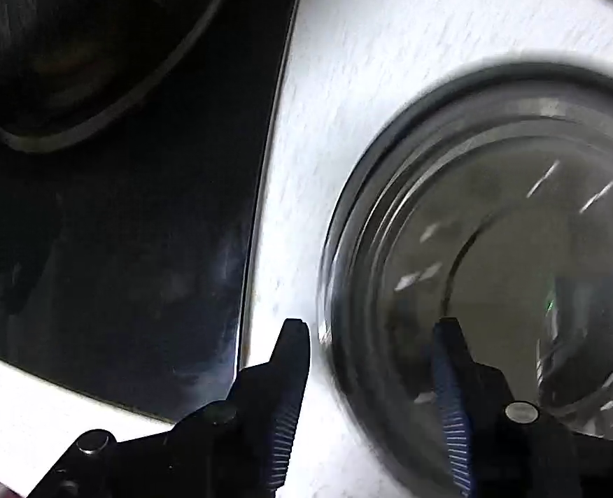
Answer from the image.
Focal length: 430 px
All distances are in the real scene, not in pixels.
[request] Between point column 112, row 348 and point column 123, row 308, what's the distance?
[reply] 0.9 inches
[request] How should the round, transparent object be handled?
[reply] Grip it gently by its rim.
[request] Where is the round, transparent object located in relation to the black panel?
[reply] The round, transparent object is on the pale surface, to the right of the black panel.
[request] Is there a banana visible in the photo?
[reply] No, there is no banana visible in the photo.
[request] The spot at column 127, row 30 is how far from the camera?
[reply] 8.5 inches
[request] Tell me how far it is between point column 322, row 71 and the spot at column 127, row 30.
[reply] 4.8 inches
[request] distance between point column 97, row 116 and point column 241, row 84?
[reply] 3.5 inches
